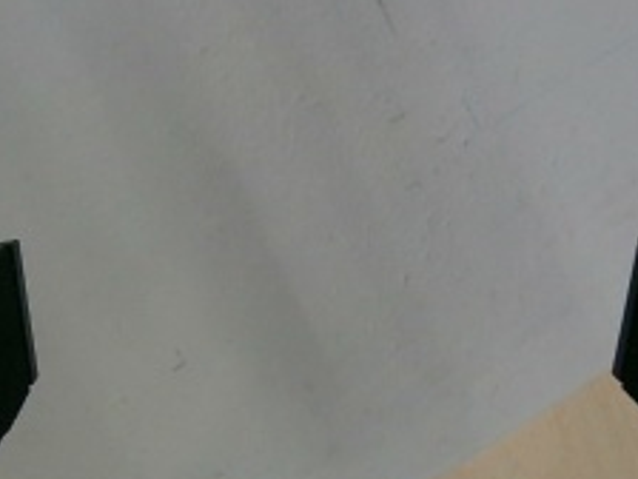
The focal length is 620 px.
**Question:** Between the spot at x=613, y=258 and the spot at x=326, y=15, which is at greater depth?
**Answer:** the spot at x=613, y=258

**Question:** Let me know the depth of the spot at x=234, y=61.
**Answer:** 23 cm

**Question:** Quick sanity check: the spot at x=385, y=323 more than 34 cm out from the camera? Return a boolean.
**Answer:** false

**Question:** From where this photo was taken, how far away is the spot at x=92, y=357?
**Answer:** 23 cm

